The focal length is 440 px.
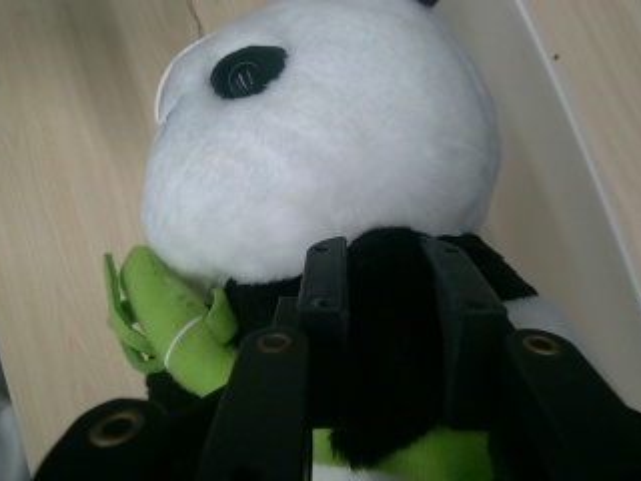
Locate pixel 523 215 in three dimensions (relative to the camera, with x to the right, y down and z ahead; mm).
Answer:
(153, -19, 320)

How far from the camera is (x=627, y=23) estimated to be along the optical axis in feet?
1.047

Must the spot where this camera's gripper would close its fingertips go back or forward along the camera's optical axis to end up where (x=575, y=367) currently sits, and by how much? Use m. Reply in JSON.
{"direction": "back", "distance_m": 0.052}

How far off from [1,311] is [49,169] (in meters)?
0.131

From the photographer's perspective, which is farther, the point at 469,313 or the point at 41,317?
the point at 41,317

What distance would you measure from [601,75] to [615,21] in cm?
4.4

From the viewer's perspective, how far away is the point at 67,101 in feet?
1.299

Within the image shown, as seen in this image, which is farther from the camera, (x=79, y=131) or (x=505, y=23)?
(x=79, y=131)

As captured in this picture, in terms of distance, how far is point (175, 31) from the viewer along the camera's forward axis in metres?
0.384

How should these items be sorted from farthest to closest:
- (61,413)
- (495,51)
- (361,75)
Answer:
(61,413), (495,51), (361,75)

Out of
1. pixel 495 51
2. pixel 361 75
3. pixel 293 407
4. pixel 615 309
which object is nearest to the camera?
pixel 293 407

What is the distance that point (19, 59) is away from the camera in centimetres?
40.8

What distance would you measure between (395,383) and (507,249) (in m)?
0.270

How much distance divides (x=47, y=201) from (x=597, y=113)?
45.9cm

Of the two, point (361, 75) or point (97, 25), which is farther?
point (97, 25)

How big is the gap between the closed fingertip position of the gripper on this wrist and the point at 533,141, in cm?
27.1

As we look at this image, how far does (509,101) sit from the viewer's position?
1.080ft

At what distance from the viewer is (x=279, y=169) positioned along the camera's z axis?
4.47 inches

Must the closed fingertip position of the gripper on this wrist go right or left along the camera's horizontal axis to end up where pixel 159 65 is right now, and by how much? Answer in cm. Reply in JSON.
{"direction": "left", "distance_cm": 15.4}

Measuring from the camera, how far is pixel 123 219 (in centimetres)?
37.7

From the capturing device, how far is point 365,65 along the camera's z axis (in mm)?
142

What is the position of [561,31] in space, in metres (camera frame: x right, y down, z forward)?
(0.187, -0.162, 0.327)

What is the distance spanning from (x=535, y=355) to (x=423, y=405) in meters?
0.026

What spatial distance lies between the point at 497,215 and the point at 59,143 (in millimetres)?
378

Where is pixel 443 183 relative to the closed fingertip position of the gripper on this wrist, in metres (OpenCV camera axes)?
(0.022, -0.023, 0.012)

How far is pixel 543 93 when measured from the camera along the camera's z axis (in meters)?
0.325

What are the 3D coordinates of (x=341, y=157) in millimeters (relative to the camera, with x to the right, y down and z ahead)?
(6, -22, 117)
